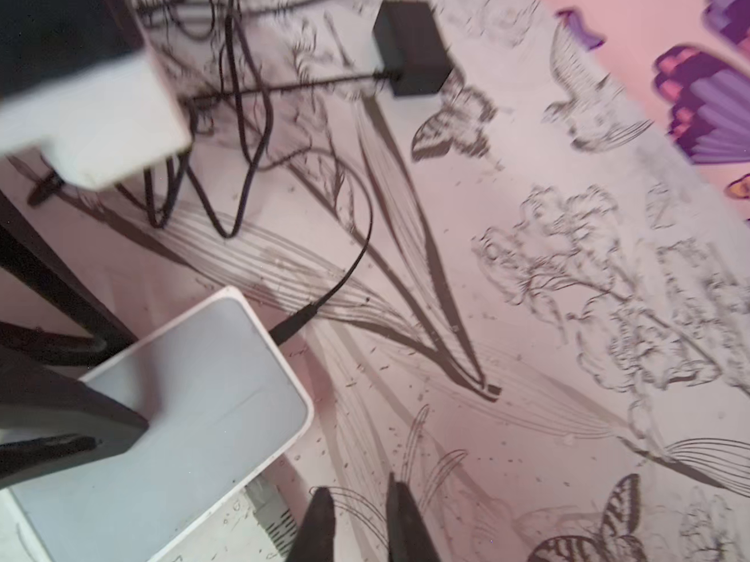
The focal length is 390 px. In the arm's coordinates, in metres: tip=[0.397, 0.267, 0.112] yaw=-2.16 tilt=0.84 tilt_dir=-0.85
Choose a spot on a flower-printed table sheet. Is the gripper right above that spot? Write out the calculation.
Flower-printed table sheet: at (651, 446)
Going straight down, the gripper lands at: (298, 472)
Gap right in the picture ≈ 0.220 m
Gap up in the picture ≈ 0.007 m
Picture right, in the arm's axes = (cos(yaw), sin(yaw)) = (cos(-2.16), sin(-2.16)) = (-0.556, -0.831)
Picture up, in the arm's axes = (-sin(yaw), cos(yaw)) = (0.831, -0.556)
Move = gap right * picture right + gap up * picture up = 0.220 * (-0.556, -0.831) + 0.007 * (0.831, -0.556) = (-0.117, -0.187) m
New position = tip + move = (0.397, 0.267) + (-0.117, -0.187) = (0.280, 0.080) m
Length of the move = sqrt((-0.117)^2 + (-0.187)^2) = 0.221 m
Lined up (within 0.02 m)? 0.221 >= 0.02, so no
